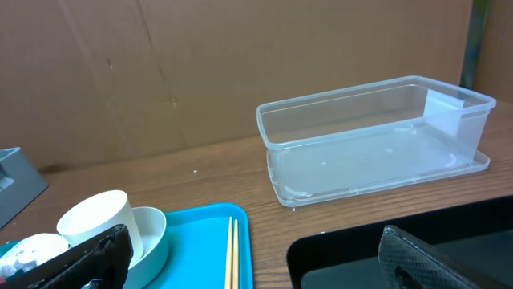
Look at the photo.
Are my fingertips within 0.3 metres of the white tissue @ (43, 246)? no
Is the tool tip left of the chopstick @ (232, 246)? no
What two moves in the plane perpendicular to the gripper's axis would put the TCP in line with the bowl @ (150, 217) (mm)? Aligning the claw with the bowl @ (150, 217) in the gripper's own frame takes 143 millimetres left and 168 millimetres down.
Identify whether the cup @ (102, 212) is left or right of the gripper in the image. Left, I think.
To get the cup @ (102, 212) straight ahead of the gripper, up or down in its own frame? In the gripper's frame, the vertical direction toward the cup @ (102, 212) is down.
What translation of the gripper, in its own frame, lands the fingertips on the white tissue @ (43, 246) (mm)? It's 296 millimetres left, 209 millimetres down and 194 millimetres forward in the gripper's frame.
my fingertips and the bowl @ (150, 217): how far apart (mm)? I estimate 302 millimetres.
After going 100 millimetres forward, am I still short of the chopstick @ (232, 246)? yes
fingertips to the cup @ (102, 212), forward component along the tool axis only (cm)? Approximately 16.6 centimetres.
